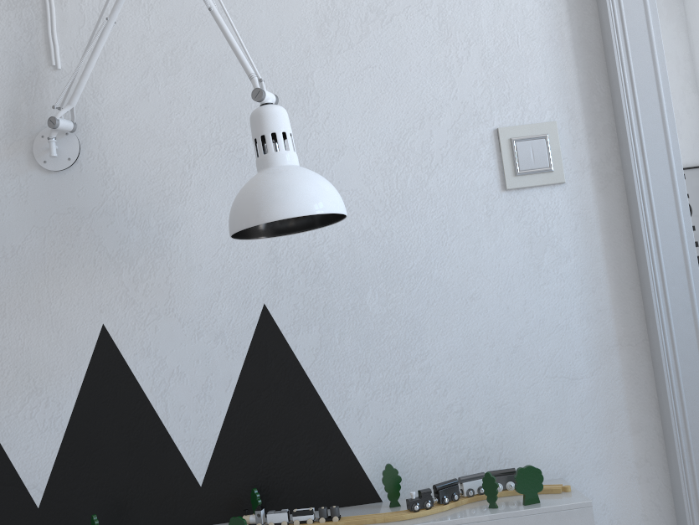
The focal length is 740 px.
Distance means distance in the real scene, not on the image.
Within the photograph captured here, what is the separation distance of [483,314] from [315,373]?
14.0 inches

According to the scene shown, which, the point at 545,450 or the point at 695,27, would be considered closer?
the point at 545,450

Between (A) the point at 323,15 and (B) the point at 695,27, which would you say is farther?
(B) the point at 695,27

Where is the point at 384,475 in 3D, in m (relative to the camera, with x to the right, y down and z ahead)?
(0.07, 0.40, 1.41)

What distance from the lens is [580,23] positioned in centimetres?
152

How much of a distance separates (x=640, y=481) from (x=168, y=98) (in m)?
1.22

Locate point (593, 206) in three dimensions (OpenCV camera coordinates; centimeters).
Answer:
(50, -11, 150)

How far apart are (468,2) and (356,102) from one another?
0.32m

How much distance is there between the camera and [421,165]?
1503mm

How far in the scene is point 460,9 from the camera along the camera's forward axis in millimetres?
1525

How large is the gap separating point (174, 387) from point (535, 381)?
71 centimetres

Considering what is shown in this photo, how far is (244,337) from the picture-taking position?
4.85 feet

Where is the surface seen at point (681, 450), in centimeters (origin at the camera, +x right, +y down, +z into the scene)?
(64, 36, 142)

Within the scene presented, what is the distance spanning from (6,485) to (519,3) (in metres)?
1.41

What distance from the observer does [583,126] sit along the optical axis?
1510 millimetres

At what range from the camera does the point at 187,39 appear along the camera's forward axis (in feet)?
4.98

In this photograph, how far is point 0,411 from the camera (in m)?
1.47

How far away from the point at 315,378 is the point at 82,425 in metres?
0.46

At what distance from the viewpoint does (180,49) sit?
1.52m

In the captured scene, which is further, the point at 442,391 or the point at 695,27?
the point at 695,27

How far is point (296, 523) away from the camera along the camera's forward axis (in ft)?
4.41
